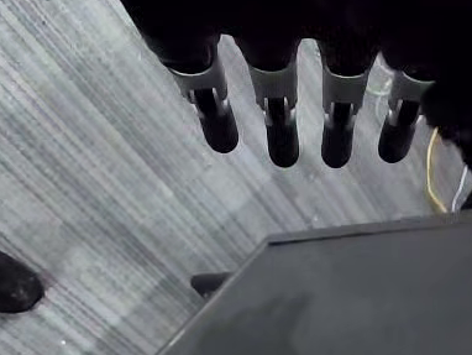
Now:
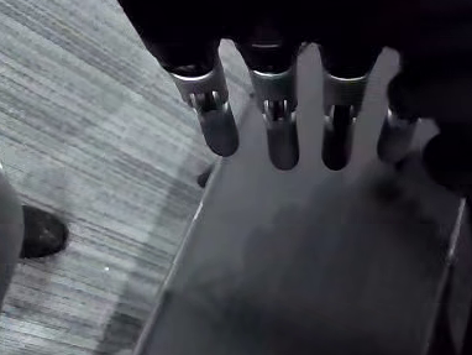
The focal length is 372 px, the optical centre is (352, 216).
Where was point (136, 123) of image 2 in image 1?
[157, 214]
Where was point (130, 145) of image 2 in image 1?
[142, 231]
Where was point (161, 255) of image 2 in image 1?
[123, 343]
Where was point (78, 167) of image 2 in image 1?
[84, 237]
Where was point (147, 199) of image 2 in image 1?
[135, 284]
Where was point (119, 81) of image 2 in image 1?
[159, 172]
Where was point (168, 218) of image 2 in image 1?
[148, 308]
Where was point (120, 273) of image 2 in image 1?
[74, 351]
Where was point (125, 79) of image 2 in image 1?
[165, 172]
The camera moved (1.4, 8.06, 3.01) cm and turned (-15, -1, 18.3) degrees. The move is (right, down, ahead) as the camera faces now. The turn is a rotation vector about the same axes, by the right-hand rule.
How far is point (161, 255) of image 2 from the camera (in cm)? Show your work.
In image 1: (123, 343)
Lens distortion: small
With the camera's turn undone = (123, 343) rotated by (15, 1, -18.3) degrees = (180, 300)
Shift in y = 300 - 255 = 45 px
Pixels from centre = 300 - 216 = 84 px
Depth = (focal length * move down - pixels from centre * move ahead) / shift = (372 * 8.06 - 84 * 3.01) / 45 = (2998.32 - 252.84) / 45 = 2745.48 / 45 = 61.0 cm
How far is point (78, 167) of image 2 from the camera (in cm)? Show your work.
In image 1: (84, 237)
Lens distortion: small
With the camera's turn undone = (84, 237) rotated by (15, 1, -18.3) degrees = (101, 222)
Shift in y = 222 - 167 = 55 px
Pixels from centre = 222 - 216 = 6 px
Depth = (focal length * move down - pixels from centre * move ahead) / shift = (372 * 8.06 - 6 * 3.01) / 55 = (2998.32 - 18.06) / 55 = 2980.26 / 55 = 54.2 cm
